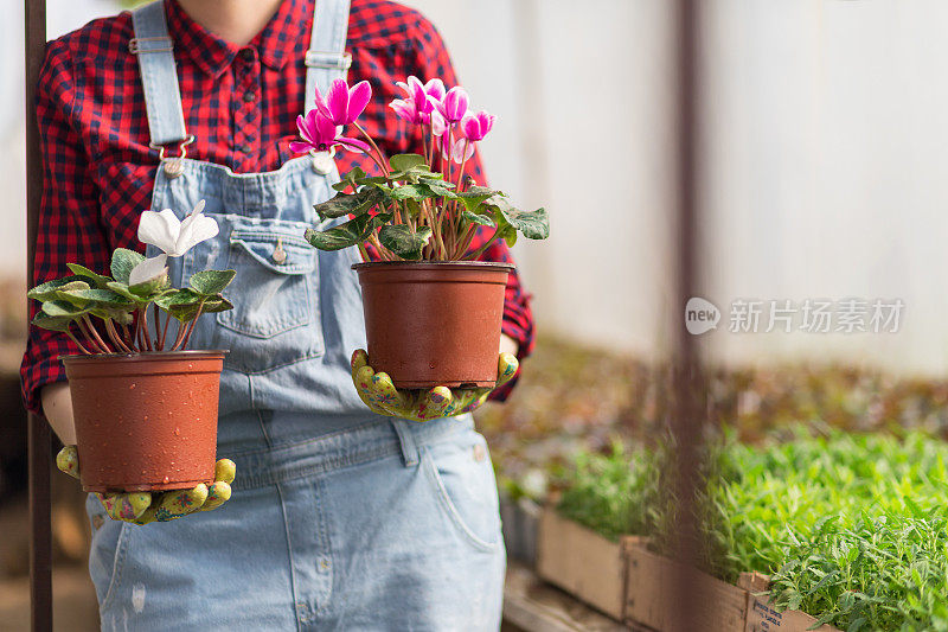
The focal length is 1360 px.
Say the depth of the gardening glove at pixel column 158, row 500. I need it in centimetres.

114.3 cm

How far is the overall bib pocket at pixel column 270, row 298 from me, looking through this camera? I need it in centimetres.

130.3 cm

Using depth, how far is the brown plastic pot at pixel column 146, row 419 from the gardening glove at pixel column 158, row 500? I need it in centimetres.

7.4 cm

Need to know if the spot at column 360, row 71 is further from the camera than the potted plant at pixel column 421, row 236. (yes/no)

yes

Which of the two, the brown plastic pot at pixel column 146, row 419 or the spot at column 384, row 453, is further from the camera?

the spot at column 384, row 453

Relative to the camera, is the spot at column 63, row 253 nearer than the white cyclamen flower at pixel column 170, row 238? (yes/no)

no

